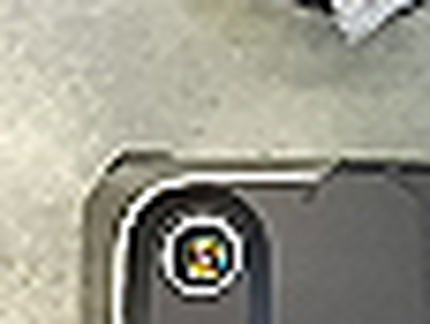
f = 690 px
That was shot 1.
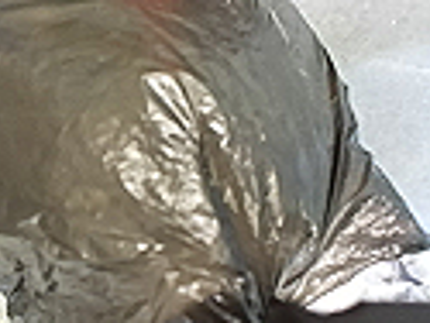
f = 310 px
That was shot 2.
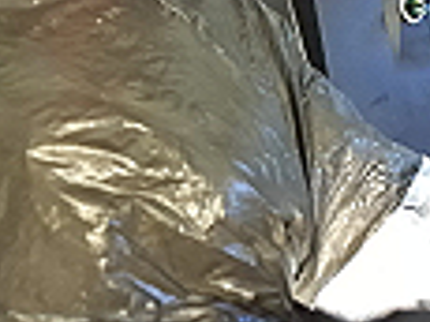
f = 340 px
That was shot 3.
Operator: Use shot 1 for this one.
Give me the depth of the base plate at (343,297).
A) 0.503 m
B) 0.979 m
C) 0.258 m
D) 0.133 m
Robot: A
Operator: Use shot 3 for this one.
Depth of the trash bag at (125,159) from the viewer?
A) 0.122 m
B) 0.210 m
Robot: A
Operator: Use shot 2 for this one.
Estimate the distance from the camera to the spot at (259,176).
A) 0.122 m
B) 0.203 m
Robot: A
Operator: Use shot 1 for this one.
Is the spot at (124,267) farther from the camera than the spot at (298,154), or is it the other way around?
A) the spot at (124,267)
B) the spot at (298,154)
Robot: B
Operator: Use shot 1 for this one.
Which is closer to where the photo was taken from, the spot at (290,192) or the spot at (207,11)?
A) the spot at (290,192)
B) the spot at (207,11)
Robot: A
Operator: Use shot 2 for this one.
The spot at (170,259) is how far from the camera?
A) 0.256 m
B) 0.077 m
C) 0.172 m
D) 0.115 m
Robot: D
